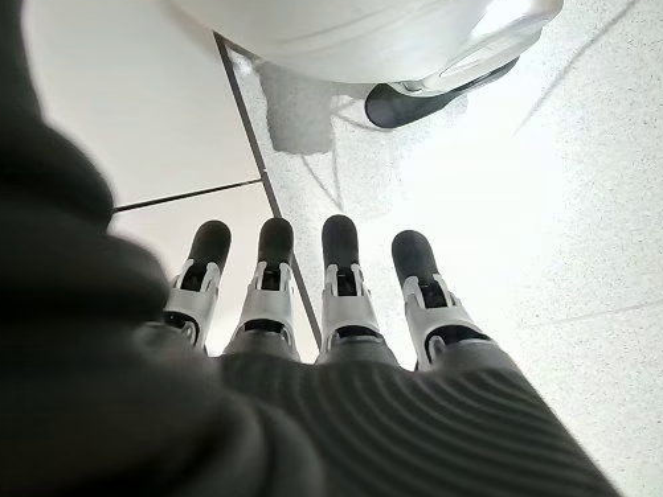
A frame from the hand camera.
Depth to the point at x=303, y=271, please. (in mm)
630 millimetres
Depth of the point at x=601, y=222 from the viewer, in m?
0.549 metres
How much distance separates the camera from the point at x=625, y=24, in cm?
49.7 centimetres
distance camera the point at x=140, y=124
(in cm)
29.4 centimetres
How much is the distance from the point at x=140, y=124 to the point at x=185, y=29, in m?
0.203 metres
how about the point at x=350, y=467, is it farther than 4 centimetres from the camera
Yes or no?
Yes
